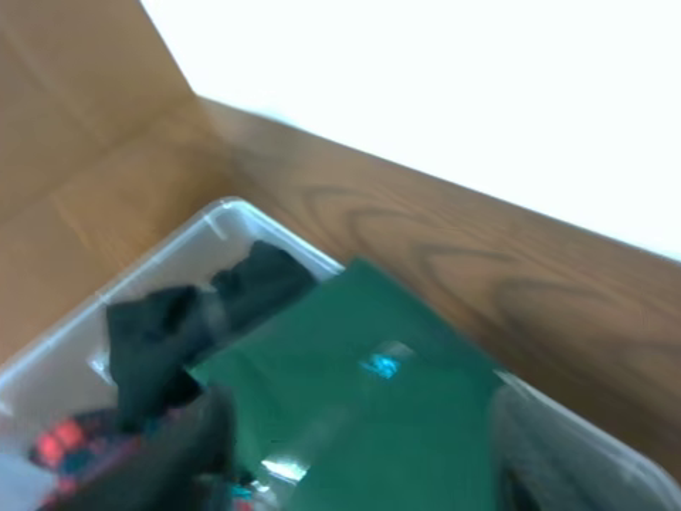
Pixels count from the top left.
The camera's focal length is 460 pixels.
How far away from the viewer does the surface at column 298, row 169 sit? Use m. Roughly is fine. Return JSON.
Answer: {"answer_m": 0.67}
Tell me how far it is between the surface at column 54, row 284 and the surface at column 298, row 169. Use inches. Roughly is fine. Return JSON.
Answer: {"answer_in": 15}
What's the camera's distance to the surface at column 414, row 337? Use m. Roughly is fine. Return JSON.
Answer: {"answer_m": 0.27}
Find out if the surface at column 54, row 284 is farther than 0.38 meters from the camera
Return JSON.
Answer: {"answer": true}
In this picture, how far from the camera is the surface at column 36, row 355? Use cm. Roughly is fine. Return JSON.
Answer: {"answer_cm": 36}
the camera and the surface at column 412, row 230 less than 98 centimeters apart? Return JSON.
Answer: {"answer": true}
